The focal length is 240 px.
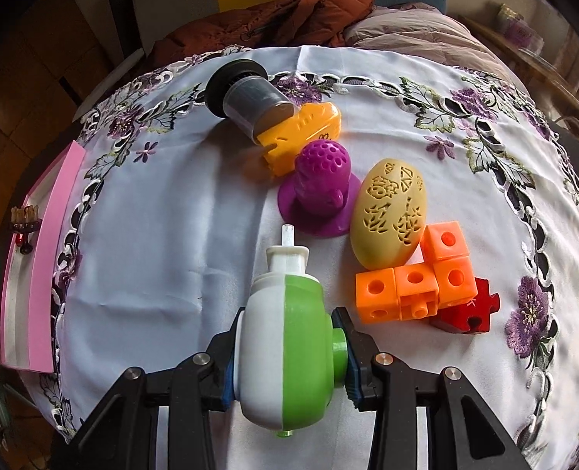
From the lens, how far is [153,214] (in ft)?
0.528

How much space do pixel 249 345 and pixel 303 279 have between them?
35 millimetres

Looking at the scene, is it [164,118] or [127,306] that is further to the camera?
[164,118]

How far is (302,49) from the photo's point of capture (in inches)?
9.63

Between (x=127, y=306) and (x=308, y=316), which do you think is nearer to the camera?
(x=308, y=316)

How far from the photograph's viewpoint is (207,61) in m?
0.275

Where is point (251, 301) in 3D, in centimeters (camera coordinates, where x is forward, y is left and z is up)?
(9.1, 1.5, -2.7)

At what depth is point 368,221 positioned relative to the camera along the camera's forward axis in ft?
0.378

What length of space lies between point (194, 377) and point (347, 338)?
6.2 centimetres

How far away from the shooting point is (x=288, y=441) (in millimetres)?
90

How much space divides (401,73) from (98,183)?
1.225 feet

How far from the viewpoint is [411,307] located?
0.093 m

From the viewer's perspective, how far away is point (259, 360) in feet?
0.241

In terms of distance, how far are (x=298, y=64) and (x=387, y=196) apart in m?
0.214

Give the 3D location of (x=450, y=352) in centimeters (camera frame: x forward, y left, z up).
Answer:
(10.0, -9.2, -6.5)

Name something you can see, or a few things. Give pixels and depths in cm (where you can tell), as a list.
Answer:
- tray (42, 260)
- black-capped jar (243, 94): 14.9 cm
- purple perforated cone (320, 183): 11.8 cm
- tan carved egg (389, 214): 11.2 cm
- yellow block (301, 136): 14.6 cm
- white embroidered cloth (158, 233): 15.3 cm

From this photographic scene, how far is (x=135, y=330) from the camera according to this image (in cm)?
12.4

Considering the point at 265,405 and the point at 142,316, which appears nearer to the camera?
the point at 265,405
